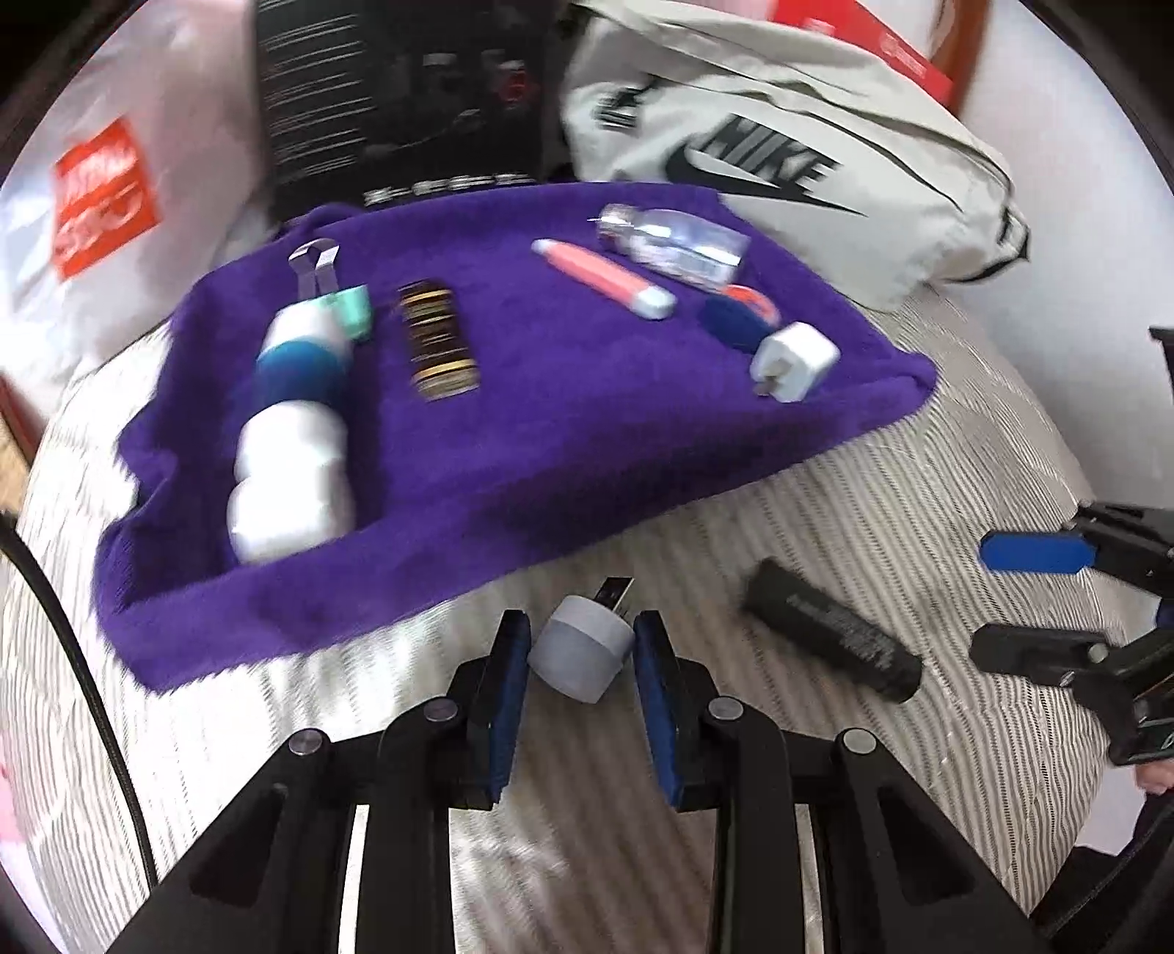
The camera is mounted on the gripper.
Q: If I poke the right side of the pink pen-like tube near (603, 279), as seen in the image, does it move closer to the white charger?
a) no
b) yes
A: a)
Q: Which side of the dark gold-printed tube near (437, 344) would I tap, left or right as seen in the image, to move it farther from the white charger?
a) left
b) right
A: b)
